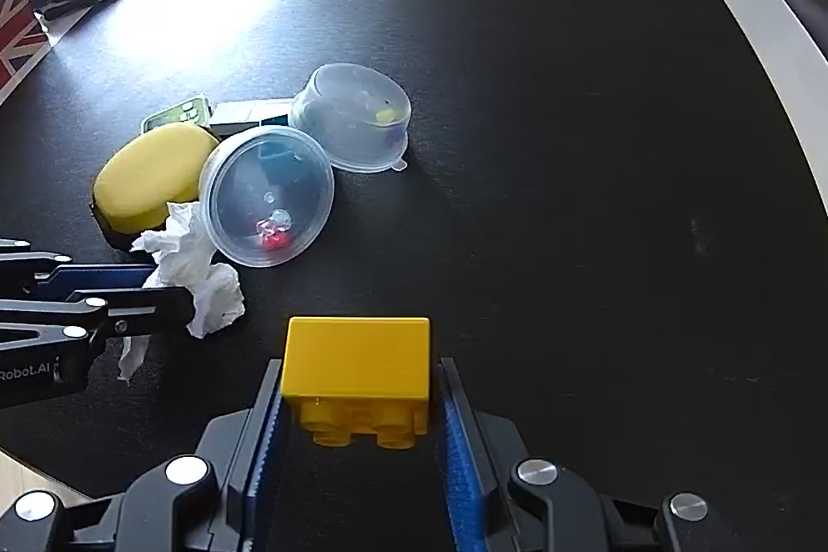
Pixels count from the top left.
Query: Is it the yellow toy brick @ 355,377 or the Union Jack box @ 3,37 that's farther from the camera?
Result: Union Jack box
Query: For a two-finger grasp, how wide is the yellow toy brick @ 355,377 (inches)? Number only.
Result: 1.2
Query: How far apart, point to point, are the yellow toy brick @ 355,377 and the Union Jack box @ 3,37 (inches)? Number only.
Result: 21.1
